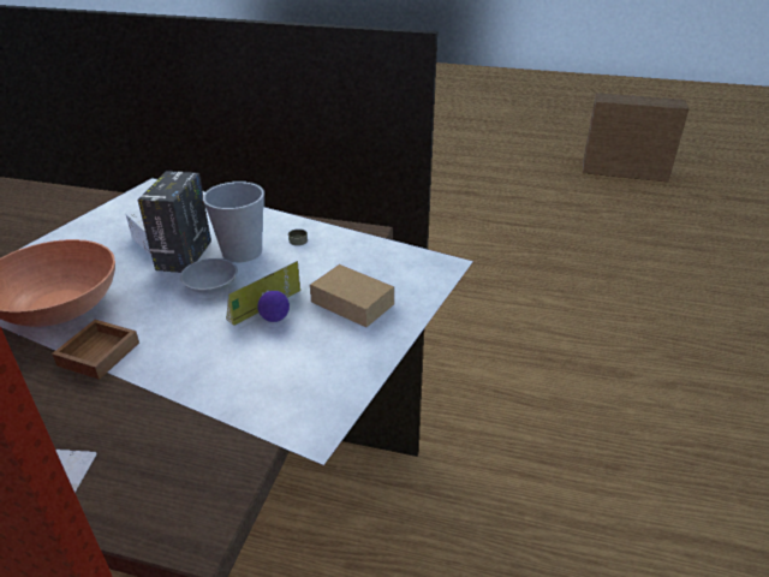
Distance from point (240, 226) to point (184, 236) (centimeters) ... 8.4
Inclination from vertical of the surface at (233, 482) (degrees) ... 90
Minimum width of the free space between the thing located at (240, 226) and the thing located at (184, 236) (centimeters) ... 1.5
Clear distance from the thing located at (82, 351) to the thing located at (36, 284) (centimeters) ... 1.9
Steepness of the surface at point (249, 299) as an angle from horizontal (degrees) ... 90
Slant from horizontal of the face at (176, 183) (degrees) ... 0
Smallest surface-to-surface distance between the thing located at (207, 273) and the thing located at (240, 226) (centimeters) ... 2.2
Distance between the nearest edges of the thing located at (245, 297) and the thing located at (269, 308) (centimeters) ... 0.6
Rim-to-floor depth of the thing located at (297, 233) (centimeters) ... 1.1
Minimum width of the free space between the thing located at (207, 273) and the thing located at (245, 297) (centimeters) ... 4.9
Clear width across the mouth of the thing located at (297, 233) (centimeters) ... 2.9
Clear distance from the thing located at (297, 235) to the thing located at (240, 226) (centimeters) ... 4.3
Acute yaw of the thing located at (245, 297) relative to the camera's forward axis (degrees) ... 45
